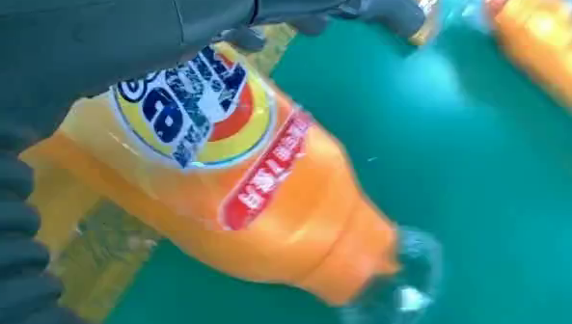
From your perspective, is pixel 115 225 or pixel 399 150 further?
pixel 399 150

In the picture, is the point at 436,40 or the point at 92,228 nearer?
the point at 92,228

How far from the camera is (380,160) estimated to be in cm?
30.3

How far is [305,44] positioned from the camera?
31.2 centimetres

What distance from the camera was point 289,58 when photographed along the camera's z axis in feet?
0.98

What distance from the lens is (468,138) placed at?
36.6 centimetres

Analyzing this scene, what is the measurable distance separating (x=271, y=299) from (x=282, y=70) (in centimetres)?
15.3

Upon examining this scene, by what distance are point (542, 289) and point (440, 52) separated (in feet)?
0.77

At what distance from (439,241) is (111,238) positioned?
0.22 m

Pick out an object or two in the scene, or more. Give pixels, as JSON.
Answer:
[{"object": "orange bottle", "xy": [266, 196]}]

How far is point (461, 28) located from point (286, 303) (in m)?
0.36

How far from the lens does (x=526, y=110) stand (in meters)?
0.43

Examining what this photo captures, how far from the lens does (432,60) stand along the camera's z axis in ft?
1.26

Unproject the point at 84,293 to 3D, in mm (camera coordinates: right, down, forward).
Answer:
(-88, 57, 189)

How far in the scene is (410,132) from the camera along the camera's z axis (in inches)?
13.02

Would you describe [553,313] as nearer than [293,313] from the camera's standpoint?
No

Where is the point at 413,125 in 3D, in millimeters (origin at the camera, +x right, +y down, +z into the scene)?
(106, -30, 336)

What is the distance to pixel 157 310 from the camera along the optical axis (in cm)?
20.0
